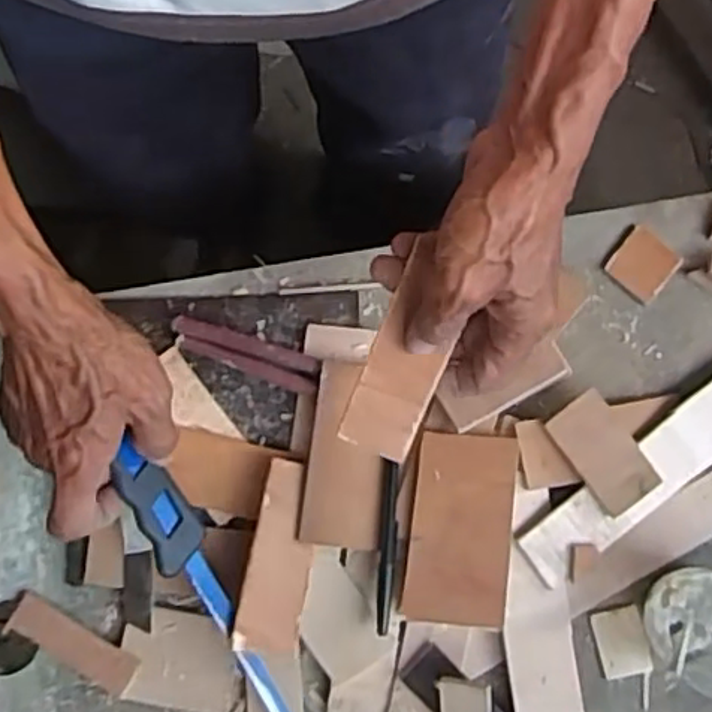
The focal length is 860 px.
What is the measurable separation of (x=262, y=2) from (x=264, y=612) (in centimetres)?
33.8

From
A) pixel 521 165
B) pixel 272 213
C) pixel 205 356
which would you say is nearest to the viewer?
pixel 521 165

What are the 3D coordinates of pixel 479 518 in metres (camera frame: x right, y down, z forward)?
(0.075, 0.097, 0.521)

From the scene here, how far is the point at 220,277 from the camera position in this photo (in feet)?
1.908

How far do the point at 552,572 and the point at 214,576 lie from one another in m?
0.202

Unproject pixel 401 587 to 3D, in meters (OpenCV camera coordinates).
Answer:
(0.028, 0.138, 0.522)

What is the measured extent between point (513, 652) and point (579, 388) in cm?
16.9

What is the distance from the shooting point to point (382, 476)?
535 mm

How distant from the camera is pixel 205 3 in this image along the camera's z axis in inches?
17.01

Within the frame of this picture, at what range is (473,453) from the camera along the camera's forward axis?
533 millimetres

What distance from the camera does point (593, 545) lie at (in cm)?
52.6

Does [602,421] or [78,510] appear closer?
[78,510]

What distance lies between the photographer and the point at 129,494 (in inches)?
19.24

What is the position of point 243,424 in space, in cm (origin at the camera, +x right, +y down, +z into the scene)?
(-7.2, 4.3, 56.1)

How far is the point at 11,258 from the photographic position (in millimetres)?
398

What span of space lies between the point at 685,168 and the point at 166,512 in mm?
953

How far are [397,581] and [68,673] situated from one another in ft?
0.684

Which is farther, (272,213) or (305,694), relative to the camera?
(272,213)

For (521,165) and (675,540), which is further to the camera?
(675,540)

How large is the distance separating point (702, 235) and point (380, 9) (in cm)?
26.6

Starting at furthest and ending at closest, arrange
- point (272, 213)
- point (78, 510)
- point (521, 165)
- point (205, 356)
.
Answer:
point (272, 213), point (205, 356), point (78, 510), point (521, 165)

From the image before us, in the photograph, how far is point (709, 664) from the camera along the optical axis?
52.6 cm

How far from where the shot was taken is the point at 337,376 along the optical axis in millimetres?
543
